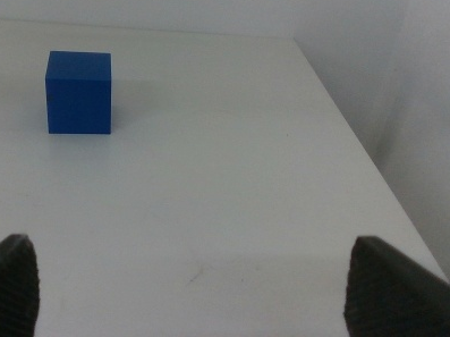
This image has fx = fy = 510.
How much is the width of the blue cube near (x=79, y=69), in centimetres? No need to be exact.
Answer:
5 centimetres
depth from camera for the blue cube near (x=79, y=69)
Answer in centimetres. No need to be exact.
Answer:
42 centimetres
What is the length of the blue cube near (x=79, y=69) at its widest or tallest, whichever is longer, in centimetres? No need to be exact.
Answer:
7 centimetres
